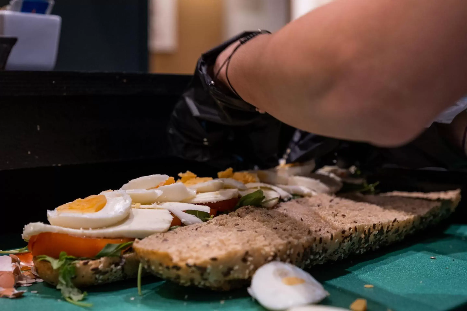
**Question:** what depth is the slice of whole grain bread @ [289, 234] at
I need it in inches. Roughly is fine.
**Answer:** 16 inches.

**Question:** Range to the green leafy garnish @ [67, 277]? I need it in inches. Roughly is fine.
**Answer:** 15 inches.

